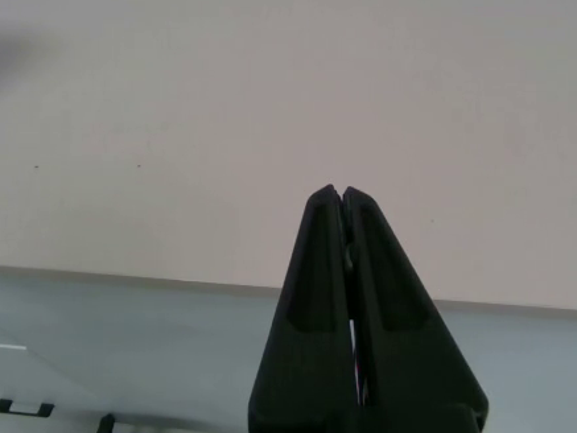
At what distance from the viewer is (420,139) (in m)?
0.381

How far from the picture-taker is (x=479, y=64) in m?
0.445

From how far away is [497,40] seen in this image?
1.546 ft

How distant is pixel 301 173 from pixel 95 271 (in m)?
0.175

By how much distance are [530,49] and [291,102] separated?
10.95 inches

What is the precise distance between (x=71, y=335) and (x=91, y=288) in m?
0.144

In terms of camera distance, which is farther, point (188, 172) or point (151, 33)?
point (151, 33)

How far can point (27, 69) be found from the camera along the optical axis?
483 millimetres

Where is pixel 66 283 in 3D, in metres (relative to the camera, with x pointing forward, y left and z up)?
(0.319, 0.160, -0.048)

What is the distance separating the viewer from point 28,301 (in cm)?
36.5

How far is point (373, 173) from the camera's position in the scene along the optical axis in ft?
1.178

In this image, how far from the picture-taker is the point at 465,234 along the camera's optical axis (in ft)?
1.041

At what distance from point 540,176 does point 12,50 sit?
0.576 meters

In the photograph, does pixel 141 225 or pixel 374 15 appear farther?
pixel 374 15

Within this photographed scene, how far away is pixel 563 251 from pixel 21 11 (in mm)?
673

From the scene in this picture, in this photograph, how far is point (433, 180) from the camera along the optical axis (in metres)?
0.351

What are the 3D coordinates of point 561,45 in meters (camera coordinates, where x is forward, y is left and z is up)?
(0.459, -0.308, 0.193)

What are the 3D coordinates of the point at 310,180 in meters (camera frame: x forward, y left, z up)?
(0.358, -0.019, 0.030)

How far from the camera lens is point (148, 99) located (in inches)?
17.17

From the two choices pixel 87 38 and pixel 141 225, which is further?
pixel 87 38

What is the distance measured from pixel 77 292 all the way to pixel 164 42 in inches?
12.12
